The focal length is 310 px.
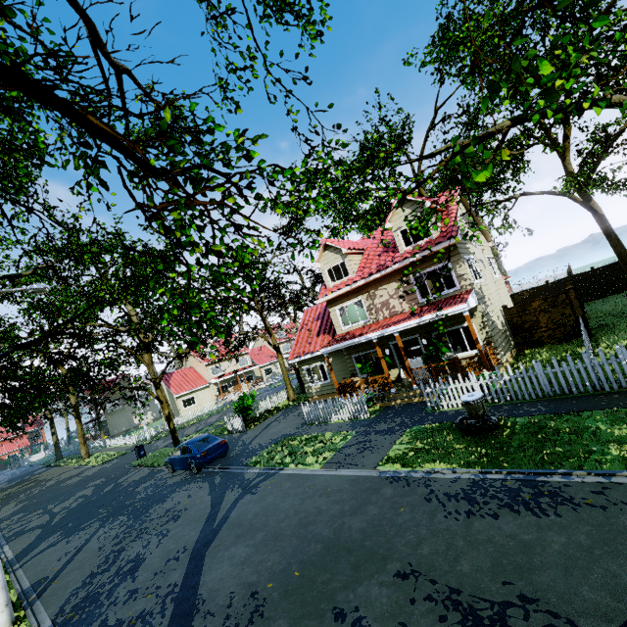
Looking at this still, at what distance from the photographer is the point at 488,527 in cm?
562

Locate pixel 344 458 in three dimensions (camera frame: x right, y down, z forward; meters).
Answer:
(1.06, 5.01, 10.80)

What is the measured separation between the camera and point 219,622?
5.55 meters

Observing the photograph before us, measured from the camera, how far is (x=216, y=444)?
605 inches

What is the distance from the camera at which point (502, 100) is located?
4.27m

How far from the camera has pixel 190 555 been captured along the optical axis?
803cm

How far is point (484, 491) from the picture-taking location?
665 centimetres

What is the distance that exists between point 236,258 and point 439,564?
6.01 metres

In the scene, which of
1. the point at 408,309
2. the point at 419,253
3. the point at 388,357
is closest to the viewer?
the point at 419,253

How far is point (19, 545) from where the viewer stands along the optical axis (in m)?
13.6

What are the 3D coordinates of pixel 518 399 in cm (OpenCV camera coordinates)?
(689, 288, 1053)

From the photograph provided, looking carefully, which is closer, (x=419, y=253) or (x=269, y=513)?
(x=269, y=513)

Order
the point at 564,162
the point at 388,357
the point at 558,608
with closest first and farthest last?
the point at 558,608 → the point at 388,357 → the point at 564,162

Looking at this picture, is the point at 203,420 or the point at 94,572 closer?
the point at 94,572

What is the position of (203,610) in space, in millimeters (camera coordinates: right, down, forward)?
(-2098, 5661, 5969)

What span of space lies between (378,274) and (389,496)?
10911mm

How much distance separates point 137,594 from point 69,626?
1.45m

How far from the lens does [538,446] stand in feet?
24.7

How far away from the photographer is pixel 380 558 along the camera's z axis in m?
5.74

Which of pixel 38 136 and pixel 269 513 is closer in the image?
pixel 38 136

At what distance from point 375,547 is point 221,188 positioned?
693cm

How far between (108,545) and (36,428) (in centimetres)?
8605

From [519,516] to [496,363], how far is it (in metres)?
9.04
